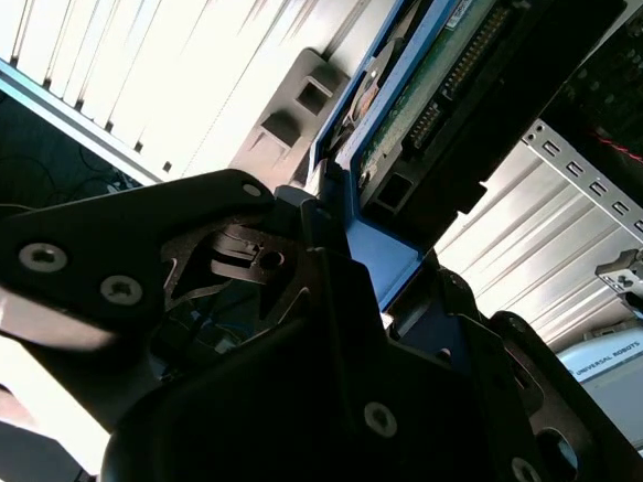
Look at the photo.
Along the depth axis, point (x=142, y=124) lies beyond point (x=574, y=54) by 398 millimeters.
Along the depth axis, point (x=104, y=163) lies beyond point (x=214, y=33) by 1041 millimeters.
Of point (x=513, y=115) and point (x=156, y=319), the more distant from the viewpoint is point (x=513, y=115).
